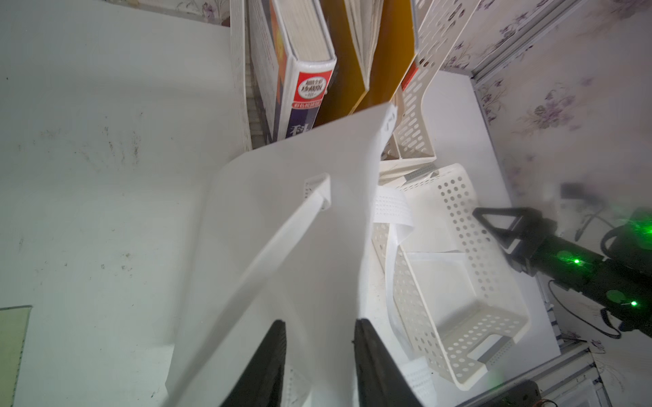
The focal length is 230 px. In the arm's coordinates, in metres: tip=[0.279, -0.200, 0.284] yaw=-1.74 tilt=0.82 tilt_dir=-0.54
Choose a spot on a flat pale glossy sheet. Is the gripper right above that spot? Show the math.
Flat pale glossy sheet: at (434, 282)
Spot straight below the gripper: (255, 287)
Gap right in the image ≈ 0.338 m
Gap up in the image ≈ 0.002 m
Image right, in the arm's axes = (cos(yaw), sin(yaw)) = (cos(-1.74), sin(-1.74)) = (-0.168, -0.986)
Image up, in the arm's axes = (-sin(yaw), cos(yaw)) = (0.986, -0.168)
Move = gap right × image right + gap up × image up = 0.338 × (-0.168, -0.986) + 0.002 × (0.986, -0.168) = (-0.055, -0.334) m
Target = tip + move = (0.279, -0.200) + (-0.055, -0.334) = (0.224, -0.534) m
Distance to move = √((-0.055)² + (-0.334)²) = 0.338 m
Lined up (within 0.02 m)? 0.338 ≥ 0.02, so no
